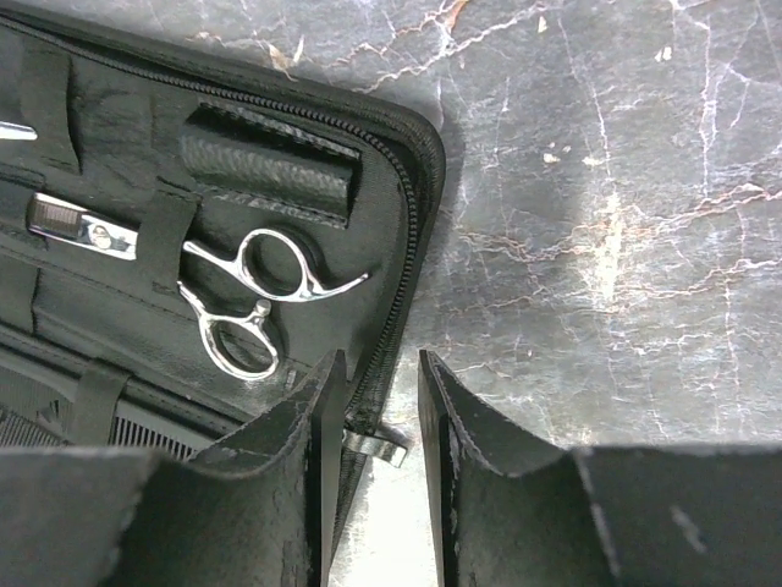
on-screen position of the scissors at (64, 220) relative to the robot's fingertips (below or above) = above
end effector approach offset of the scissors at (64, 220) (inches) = 2
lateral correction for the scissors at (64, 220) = left
